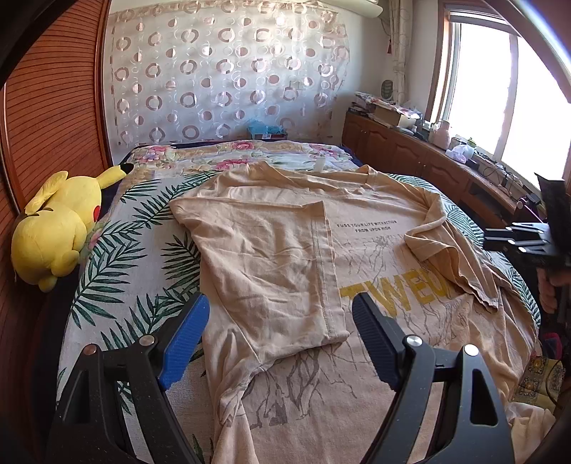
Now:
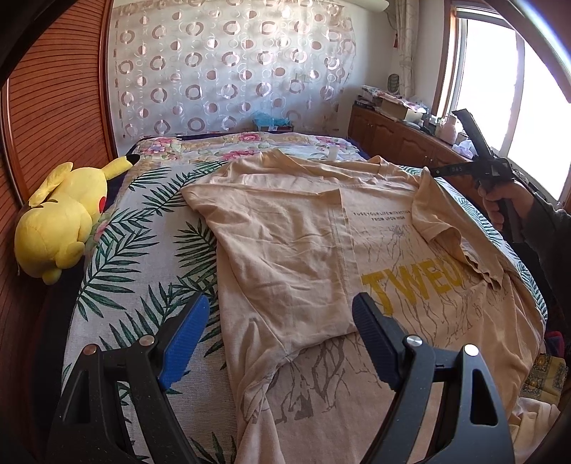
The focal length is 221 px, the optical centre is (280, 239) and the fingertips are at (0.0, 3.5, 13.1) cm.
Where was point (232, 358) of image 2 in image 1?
[210, 366]
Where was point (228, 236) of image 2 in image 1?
[211, 250]
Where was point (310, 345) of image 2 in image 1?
[285, 356]
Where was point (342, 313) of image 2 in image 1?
[317, 326]
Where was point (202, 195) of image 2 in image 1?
[189, 209]
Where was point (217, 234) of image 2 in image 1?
[201, 248]
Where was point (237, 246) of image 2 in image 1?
[218, 260]
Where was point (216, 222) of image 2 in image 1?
[200, 236]
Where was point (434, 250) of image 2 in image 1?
[419, 260]
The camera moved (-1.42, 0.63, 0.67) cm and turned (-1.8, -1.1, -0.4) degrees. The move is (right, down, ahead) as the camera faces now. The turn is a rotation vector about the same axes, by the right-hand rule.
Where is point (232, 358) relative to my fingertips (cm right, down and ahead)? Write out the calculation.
Match in image 1: (210, 366)
Lens distortion: too large to triangulate
Depth by eye ~ 12.1 cm
Right of the camera ~ -3.0 cm
Down from the camera ~ 7.4 cm
From the fingertips = (right, down, depth) - fingertips = (-3.0, 7.4, 12.1) - (0.0, 3.5, 13.1) = (-3.0, 3.9, -1.0) cm
Between the fingers? no
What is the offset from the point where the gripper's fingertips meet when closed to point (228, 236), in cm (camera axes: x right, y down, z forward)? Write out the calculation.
Match in image 1: (211, 250)
Lens distortion: too large to triangulate
Depth by eye ~ 18.7 cm
Right of the camera = (x - centre x) * depth / focal length = (228 - 280) * 18.7 / 221 = -4.4 cm
Down from the camera = (y - centre y) * depth / focal length = (236 - 239) * 18.7 / 221 = -0.3 cm
From the fingertips = (right, down, depth) - fingertips = (-4.4, -0.3, 18.7) - (0.0, 3.5, 13.1) = (-4.4, -3.8, 5.6) cm
Between the fingers? no
